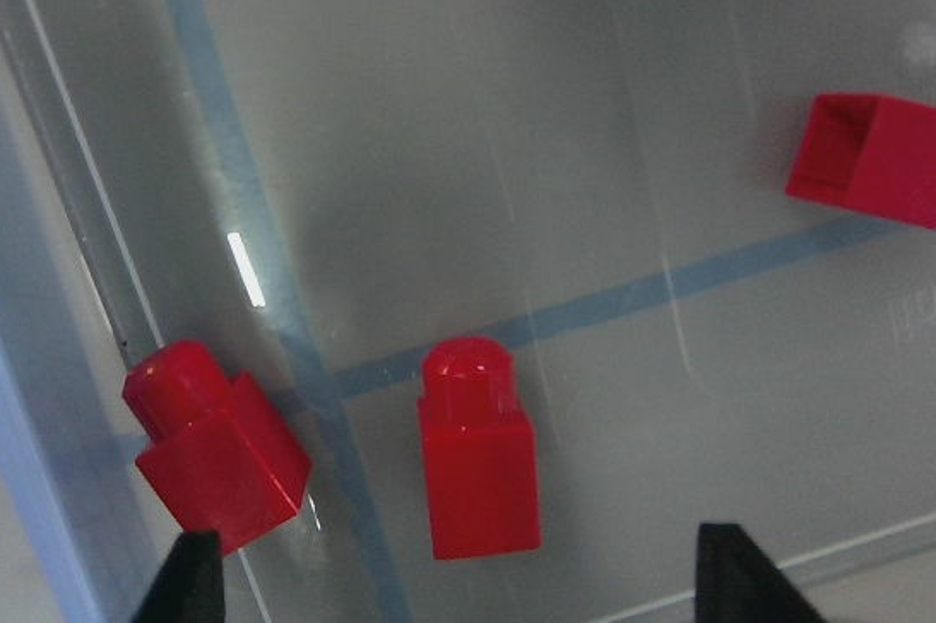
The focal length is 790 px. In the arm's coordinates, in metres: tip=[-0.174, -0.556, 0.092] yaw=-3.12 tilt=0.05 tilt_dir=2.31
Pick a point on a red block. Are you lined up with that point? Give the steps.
Red block: at (478, 430)
Going straight down, the gripper lands at: (433, 442)
Offset right in the picture ≈ 0.013 m
Offset up in the picture ≈ 0.003 m
Picture right, in the arm's axes = (cos(yaw), sin(yaw)) = (cos(-3.12), sin(-3.12)) = (-1.000, -0.022)
Picture up, in the arm's axes = (-sin(yaw), cos(yaw)) = (0.022, -1.000)
Move = offset right × picture right + offset up × picture up = 0.013 × (-1.000, -0.022) + 0.003 × (0.022, -1.000) = (-0.013, -0.003) m
New position = tip + move = (-0.174, -0.556) + (-0.013, -0.003) = (-0.187, -0.559) m
Length of the move = √((-0.013)² + (-0.003)²) = 0.013 m
Lined up (within 0.02 m)? 0.013 < 0.02, so yes
